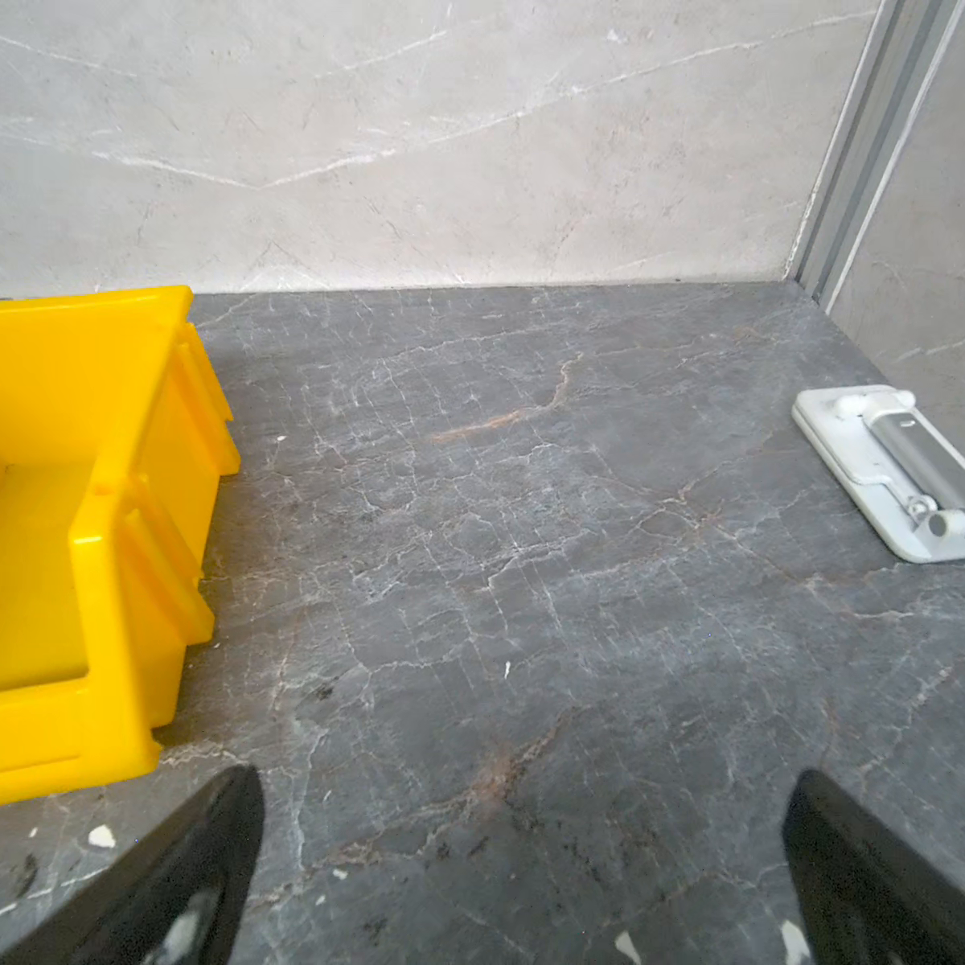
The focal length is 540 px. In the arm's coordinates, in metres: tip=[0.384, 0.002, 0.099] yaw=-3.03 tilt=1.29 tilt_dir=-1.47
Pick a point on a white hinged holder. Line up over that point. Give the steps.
White hinged holder: at (914, 468)
Going straight down, the gripper lands at: (534, 919)
Gap right in the picture ≈ 0.182 m
Gap up in the picture ≈ 0.165 m
Picture right, in the arm's axes = (cos(yaw), sin(yaw)) = (cos(-3.03), sin(-3.03)) = (-0.994, -0.111)
Picture up, in the arm's axes = (-sin(yaw), cos(yaw)) = (0.111, -0.994)
Move = gap right × picture right + gap up × picture up = 0.182 × (-0.994, -0.111) + 0.165 × (0.111, -0.994) = (-0.163, -0.184) m
Goal = tip + move = (0.384, 0.002) + (-0.163, -0.184) = (0.221, -0.182) m
Distance to move = √((-0.163)² + (-0.184)²) = 0.246 m
Lined up before the move (within 0.02 m)? 0.246 ≥ 0.02, so no
